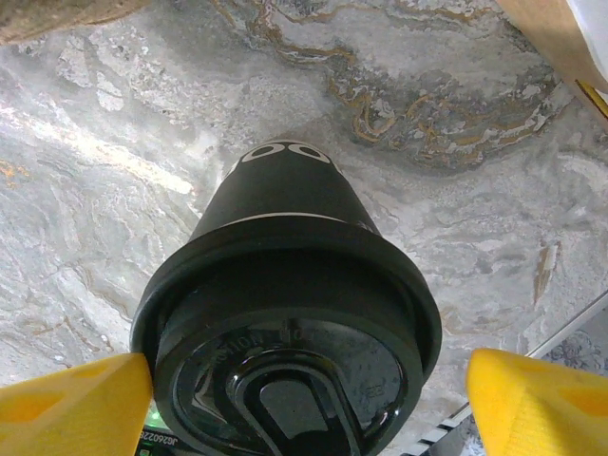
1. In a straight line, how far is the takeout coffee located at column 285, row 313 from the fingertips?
Roughly 0.9 inches.
